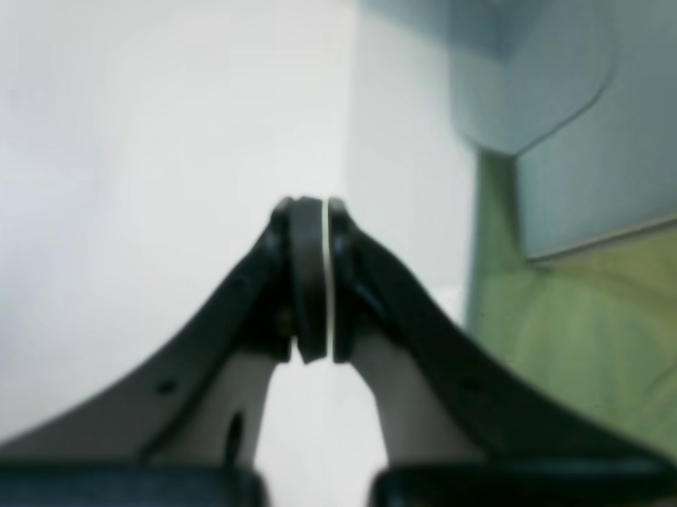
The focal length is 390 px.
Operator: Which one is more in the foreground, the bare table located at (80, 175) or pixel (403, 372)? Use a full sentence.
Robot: From the camera's viewpoint, the closer of the bare table located at (80, 175) and pixel (403, 372) is pixel (403, 372).
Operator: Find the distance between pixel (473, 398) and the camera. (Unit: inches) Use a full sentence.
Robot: Pixel (473, 398) has a depth from the camera of 2.2 in.
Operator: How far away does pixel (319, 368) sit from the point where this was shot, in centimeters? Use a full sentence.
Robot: Pixel (319, 368) is at a depth of 25.9 cm.
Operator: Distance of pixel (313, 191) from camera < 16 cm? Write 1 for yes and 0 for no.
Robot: 0
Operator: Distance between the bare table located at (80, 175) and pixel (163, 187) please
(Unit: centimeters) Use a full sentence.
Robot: The real-world distance between the bare table located at (80, 175) and pixel (163, 187) is approximately 4.9 cm.
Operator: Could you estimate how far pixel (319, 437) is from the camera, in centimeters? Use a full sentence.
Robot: The z-distance from the camera to pixel (319, 437) is 24.7 cm.
